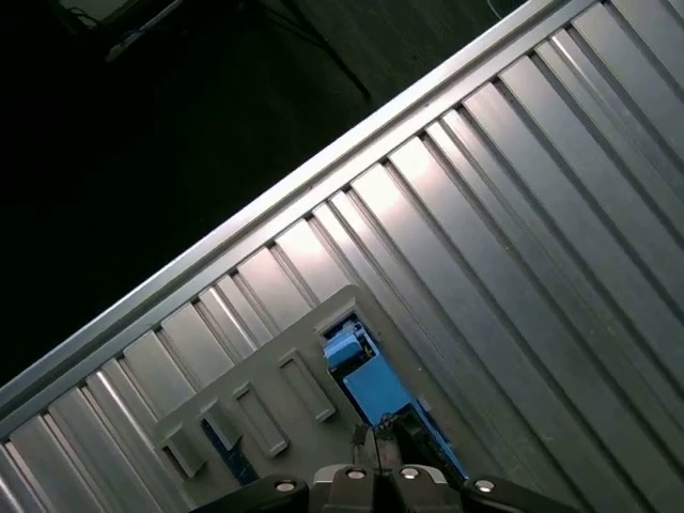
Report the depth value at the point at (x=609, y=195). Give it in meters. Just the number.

0.346

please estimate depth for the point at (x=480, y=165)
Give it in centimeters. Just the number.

35.0

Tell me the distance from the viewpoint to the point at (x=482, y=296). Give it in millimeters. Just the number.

345

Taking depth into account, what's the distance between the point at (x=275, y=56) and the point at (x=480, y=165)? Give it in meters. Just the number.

0.975

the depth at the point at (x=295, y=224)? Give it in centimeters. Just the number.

35.2

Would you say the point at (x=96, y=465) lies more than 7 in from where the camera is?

yes

